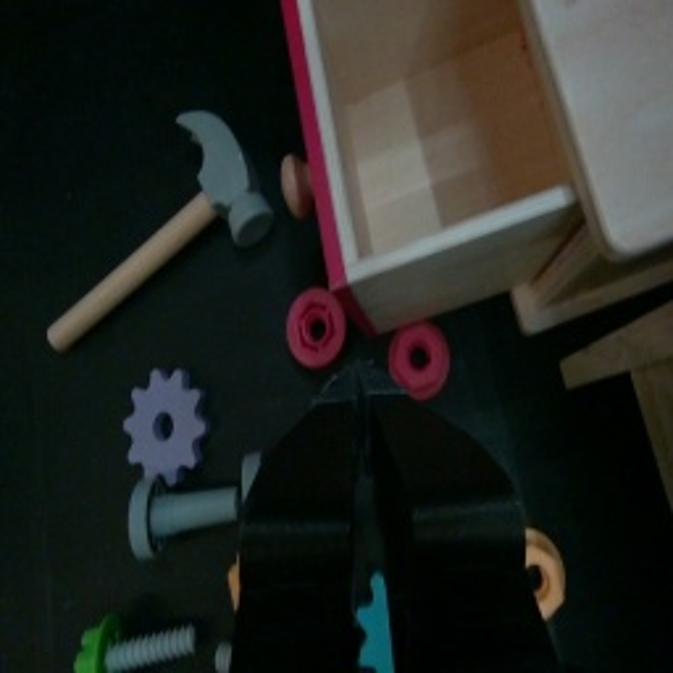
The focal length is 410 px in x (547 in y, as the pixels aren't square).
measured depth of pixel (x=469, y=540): 7 centimetres
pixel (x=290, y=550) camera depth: 7 centimetres
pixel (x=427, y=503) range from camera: 7 centimetres
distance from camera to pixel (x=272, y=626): 7 centimetres
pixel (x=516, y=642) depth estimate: 6 centimetres
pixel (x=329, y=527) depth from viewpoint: 7 centimetres
